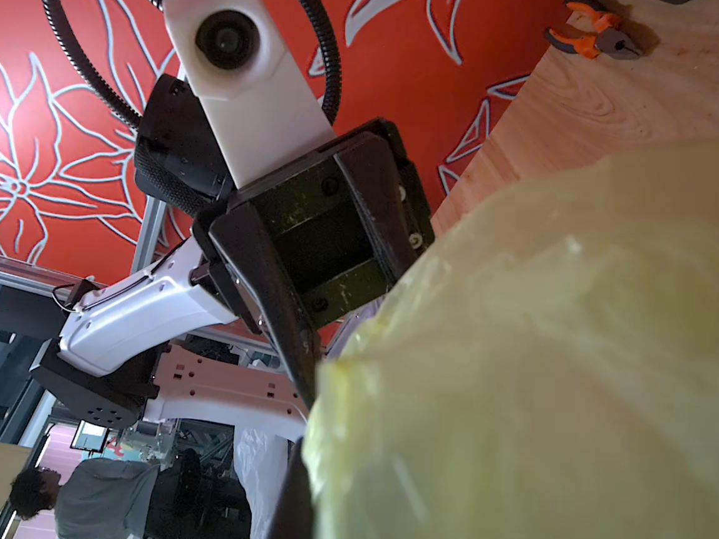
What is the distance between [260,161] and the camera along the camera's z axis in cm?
17.1

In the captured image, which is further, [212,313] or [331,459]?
[212,313]

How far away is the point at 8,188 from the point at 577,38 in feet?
2.74

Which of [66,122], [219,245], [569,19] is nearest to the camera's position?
[219,245]

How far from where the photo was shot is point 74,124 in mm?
580

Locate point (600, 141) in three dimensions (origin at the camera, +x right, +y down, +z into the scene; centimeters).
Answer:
(24.7, -12.6, 44.8)

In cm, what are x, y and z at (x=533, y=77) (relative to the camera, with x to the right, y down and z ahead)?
(23.2, -24.2, 56.4)

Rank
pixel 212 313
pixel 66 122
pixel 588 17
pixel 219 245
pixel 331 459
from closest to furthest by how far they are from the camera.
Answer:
pixel 331 459
pixel 219 245
pixel 212 313
pixel 588 17
pixel 66 122

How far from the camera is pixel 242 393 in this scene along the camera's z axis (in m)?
0.47

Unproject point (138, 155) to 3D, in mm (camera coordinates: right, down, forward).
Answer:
(-135, -65, 239)

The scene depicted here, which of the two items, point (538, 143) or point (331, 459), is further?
point (538, 143)

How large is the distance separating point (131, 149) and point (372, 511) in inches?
27.16

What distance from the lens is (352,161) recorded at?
0.17m

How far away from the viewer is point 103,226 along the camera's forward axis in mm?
698

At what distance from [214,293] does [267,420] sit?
0.21 m

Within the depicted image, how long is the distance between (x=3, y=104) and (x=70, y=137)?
9.1cm

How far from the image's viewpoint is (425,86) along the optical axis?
0.62m

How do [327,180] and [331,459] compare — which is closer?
[331,459]

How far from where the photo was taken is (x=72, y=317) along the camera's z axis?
363 millimetres

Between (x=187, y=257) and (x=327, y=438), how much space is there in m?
0.28

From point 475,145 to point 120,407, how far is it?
0.61 meters

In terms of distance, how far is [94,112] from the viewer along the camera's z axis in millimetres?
575

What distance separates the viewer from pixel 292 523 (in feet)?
0.24
